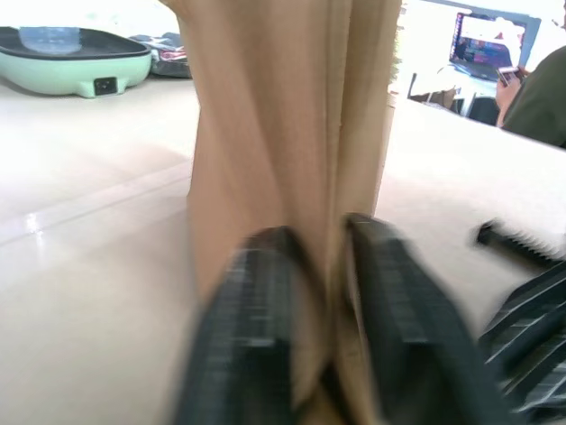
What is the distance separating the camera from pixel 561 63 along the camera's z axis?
2.697ft

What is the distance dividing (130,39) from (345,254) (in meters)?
0.557

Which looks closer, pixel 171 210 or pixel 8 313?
pixel 8 313

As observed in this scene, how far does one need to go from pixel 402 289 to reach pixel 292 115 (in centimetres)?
4.3

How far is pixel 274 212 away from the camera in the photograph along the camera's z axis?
9.5cm

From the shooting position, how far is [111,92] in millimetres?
456

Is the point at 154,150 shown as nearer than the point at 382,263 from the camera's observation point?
No

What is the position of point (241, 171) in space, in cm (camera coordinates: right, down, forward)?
(-1.2, -1.2, 10.5)

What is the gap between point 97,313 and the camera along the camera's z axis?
17.4 cm

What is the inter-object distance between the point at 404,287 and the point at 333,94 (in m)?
0.041

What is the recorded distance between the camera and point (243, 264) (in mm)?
71

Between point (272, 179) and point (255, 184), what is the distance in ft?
0.037

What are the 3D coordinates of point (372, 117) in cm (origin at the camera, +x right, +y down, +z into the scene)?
(2.1, -2.2, 8.3)

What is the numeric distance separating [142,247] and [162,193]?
0.067 meters

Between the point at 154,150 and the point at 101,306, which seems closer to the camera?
the point at 101,306

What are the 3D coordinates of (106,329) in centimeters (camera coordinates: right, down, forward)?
(-8.3, 5.5, 16.6)

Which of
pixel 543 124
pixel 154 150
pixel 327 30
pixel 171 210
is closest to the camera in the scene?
pixel 327 30

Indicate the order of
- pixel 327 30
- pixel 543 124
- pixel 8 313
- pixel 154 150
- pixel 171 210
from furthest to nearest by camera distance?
pixel 543 124 → pixel 154 150 → pixel 171 210 → pixel 8 313 → pixel 327 30

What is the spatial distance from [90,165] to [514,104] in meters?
0.983

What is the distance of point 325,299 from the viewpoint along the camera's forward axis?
0.298 feet

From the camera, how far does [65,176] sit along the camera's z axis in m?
0.280

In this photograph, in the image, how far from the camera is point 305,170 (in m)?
0.082

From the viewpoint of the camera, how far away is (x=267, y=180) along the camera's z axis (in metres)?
0.094
